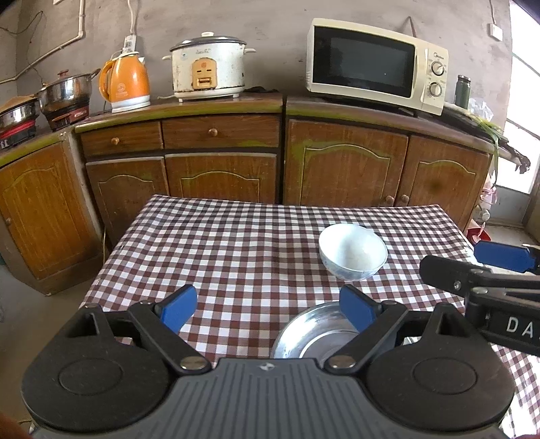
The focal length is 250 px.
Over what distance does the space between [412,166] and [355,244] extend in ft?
1.369

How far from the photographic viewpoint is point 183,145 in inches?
28.67

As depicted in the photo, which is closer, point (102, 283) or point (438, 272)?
point (438, 272)

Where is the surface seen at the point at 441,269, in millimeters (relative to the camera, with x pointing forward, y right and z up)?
(123, 103, -24)

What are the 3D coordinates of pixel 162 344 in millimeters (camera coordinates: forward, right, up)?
(68, -33, -36)

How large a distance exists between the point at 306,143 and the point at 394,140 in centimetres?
27.0

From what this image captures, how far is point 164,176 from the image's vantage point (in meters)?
0.786

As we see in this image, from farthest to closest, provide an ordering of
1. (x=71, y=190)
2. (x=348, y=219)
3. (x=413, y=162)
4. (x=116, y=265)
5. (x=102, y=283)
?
(x=71, y=190) > (x=413, y=162) > (x=348, y=219) > (x=116, y=265) > (x=102, y=283)

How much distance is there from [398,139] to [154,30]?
1.209 meters

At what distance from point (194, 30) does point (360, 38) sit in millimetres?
785

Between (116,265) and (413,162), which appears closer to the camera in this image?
(116,265)

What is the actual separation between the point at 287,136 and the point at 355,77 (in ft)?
0.956

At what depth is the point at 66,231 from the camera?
811 mm

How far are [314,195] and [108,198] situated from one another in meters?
0.784

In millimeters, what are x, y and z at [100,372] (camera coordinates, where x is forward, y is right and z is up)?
(48, -45, -38)

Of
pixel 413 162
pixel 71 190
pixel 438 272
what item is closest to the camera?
pixel 438 272

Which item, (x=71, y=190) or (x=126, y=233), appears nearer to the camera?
(x=126, y=233)

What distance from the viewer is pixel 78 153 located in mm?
739

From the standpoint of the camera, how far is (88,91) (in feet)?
2.622

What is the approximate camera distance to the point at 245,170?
2.508ft

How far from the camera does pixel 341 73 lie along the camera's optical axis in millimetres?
625

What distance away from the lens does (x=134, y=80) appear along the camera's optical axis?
0.713m

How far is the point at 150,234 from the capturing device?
0.539 metres
